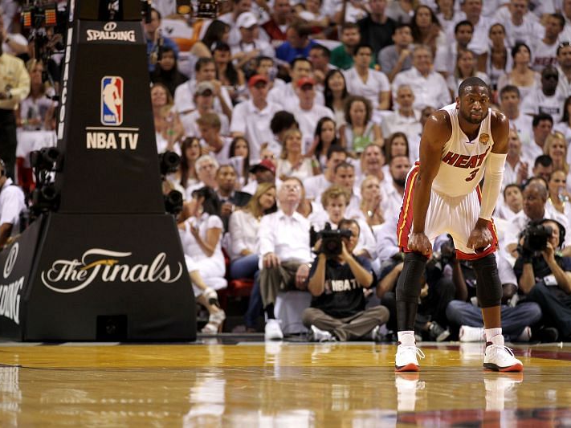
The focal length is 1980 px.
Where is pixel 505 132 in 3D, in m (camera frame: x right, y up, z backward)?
(1.21, 0.45, -10.93)

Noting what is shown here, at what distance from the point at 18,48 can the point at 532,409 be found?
18449 mm

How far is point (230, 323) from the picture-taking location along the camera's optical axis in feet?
66.0

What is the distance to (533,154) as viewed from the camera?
993 inches

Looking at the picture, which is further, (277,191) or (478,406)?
(277,191)

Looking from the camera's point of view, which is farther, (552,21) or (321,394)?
(552,21)

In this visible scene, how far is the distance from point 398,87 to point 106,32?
10607 millimetres

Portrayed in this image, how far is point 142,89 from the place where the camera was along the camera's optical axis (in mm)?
16102

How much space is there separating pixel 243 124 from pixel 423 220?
1365 centimetres

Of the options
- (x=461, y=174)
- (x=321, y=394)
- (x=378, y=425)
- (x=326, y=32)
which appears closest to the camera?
(x=378, y=425)

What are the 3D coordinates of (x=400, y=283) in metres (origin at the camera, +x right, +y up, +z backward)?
(0.65, -0.39, -11.14)

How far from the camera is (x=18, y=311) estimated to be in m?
15.4

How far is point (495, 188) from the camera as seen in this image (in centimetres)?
1114

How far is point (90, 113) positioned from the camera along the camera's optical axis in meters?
15.9

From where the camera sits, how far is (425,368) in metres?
11.1

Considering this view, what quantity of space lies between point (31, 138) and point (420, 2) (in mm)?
9102

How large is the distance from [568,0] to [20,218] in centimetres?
1305

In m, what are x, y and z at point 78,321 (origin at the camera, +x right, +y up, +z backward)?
(-1.61, -0.84, -15.40)

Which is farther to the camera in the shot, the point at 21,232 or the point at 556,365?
the point at 21,232

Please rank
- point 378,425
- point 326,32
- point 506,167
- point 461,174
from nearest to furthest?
point 378,425, point 461,174, point 506,167, point 326,32

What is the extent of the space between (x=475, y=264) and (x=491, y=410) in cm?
453

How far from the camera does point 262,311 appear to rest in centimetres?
1933

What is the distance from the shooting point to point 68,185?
15668 mm
